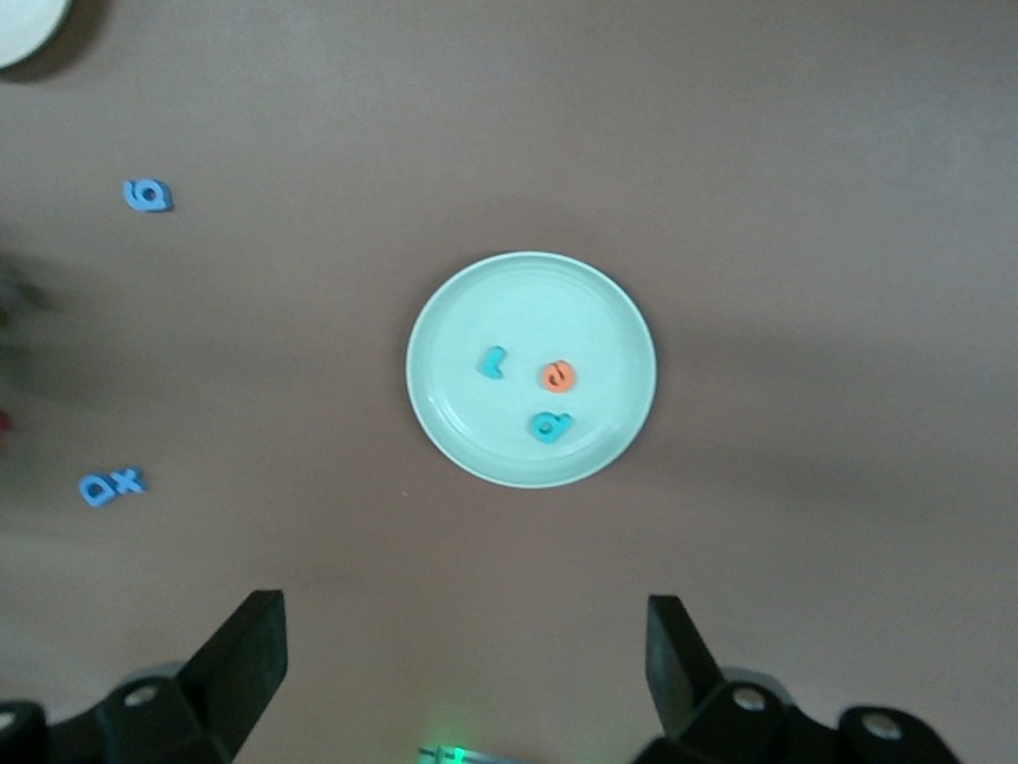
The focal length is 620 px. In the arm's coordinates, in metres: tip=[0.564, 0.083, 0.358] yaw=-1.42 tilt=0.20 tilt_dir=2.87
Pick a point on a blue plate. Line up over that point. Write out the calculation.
Blue plate: at (517, 314)
Spot straight below the gripper: (531, 329)
Error right in the picture: about -0.011 m
Error up in the picture: about 0.013 m
Picture right, in the arm's axes = (cos(yaw), sin(yaw)) = (cos(-1.42), sin(-1.42)) = (0.150, -0.989)
Picture up, in the arm's axes = (-sin(yaw), cos(yaw)) = (0.989, 0.150)
Move = error right * picture right + error up * picture up = -0.011 * (0.150, -0.989) + 0.013 * (0.989, 0.150) = (0.011, 0.013) m
New position = tip + move = (0.564, 0.083) + (0.011, 0.013) = (0.575, 0.096) m
Length of the move = sqrt(0.011^2 + 0.013^2) = 0.017 m
Lined up already (within 0.02 m)? 0.017 < 0.02, so yes
